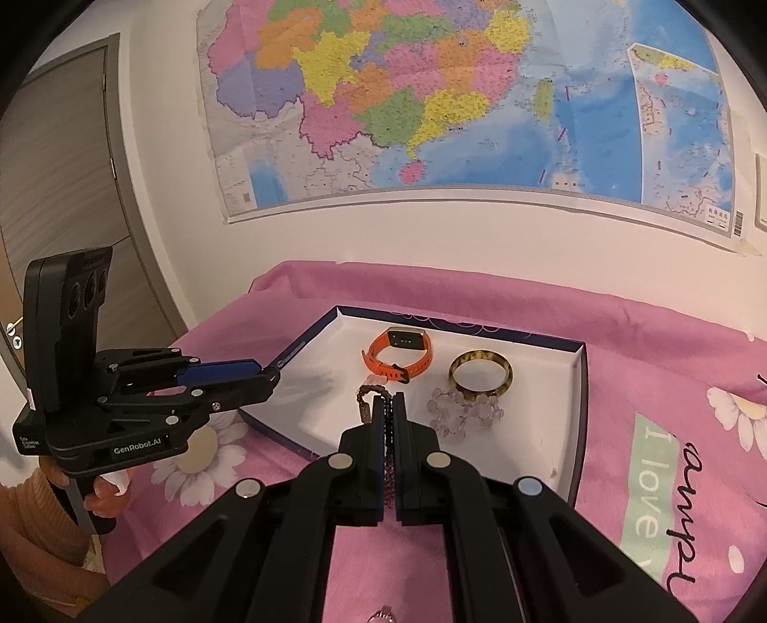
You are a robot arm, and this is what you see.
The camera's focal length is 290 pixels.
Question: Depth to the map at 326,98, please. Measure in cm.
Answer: About 32 centimeters.

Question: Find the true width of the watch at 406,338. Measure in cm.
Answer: About 7 centimeters across.

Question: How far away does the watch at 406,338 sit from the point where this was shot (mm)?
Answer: About 319 millimeters.

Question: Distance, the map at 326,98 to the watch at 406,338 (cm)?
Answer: Around 36 centimeters.

